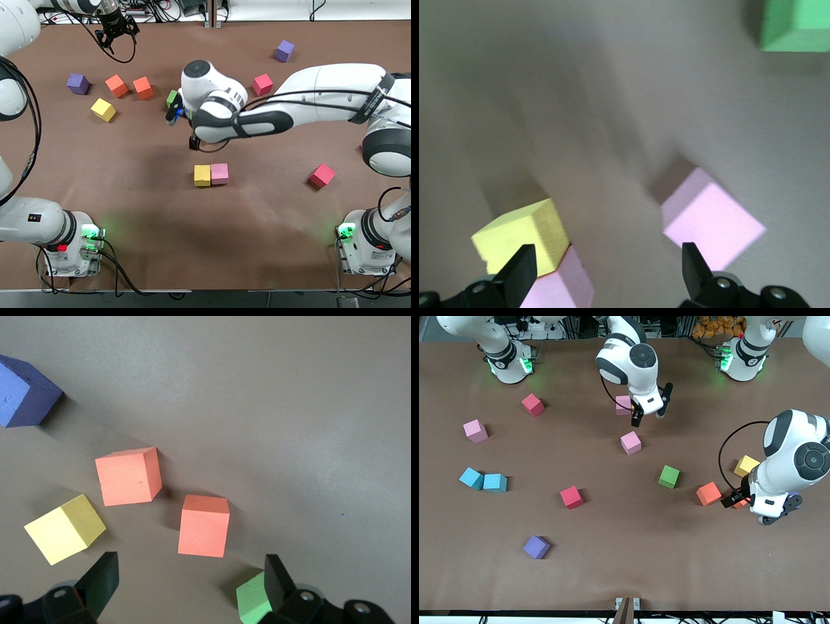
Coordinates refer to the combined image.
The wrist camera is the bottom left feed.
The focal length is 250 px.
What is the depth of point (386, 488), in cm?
35.9
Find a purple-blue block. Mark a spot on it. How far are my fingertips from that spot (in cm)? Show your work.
Where the fingertips would meet: at (191, 566), depth ≈ 16.4 cm
Purple-blue block: at (23, 392), depth ≈ 28.0 cm
Ahead = object depth - fingertip depth = 28.0 - 16.4 = 11.6 cm
Right of the fingertips ≈ -20.0 cm
Down from the fingertips ≈ -15.4 cm
Total distance = √(ahead² + right² + down²) = √(11.6² + (-20.0)² + (-15.4)²) = 27.8 cm
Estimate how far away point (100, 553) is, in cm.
39.1
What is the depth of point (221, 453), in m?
0.352
